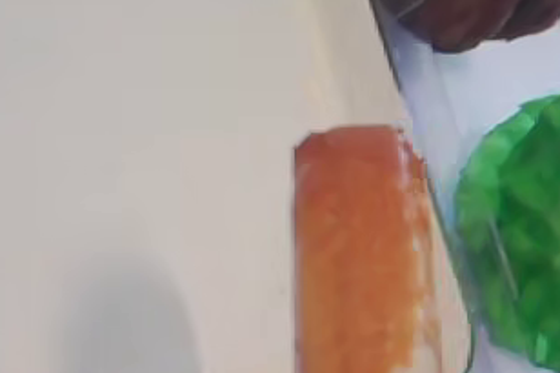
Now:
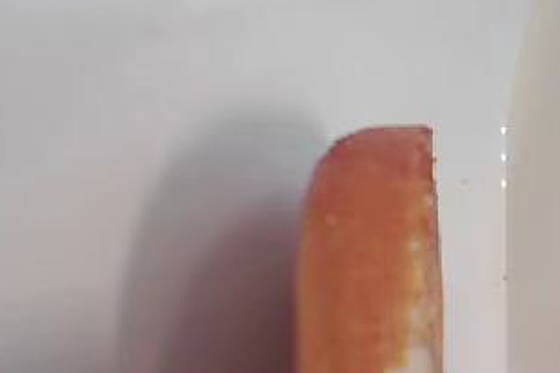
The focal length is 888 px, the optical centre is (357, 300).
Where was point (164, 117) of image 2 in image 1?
[77, 68]
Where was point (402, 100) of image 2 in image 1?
[235, 61]
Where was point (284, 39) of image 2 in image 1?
[143, 32]
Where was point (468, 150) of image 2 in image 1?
[298, 88]
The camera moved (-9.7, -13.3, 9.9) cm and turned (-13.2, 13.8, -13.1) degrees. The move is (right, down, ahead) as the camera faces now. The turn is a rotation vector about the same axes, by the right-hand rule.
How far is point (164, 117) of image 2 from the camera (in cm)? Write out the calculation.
Same point in image 1: (77, 68)
Lens distortion: small
With the camera's turn undone = (77, 68) rotated by (13.2, -13.8, 13.1) degrees = (-126, -313)
Shift in y = -313 - 117 = -430 px
Pixels from centre = -313 - 300 = -613 px
Depth = (focal length · move down - pixels from centre · move ahead) / shift = (888 · (-13.3) - (-613) · 9.9) / (-430) = (-11810.4 - (-6068.7)) / (-430) = -5741.7 / (-430) = 13.4 cm
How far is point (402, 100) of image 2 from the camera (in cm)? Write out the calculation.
Same point in image 1: (235, 61)
Lens distortion: small
With the camera's turn undone = (235, 61) rotated by (13.2, -13.8, 13.1) degrees = (76, -253)
Shift in y = -253 - 100 = -353 px
Pixels from centre = -253 - 300 = -553 px
Depth = (focal length · move down - pixels from centre · move ahead) / shift = (888 · (-13.3) - (-553) · 9.9) / (-353) = (-11810.4 - (-5474.7)) / (-353) = -6335.7 / (-353) = 17.9 cm
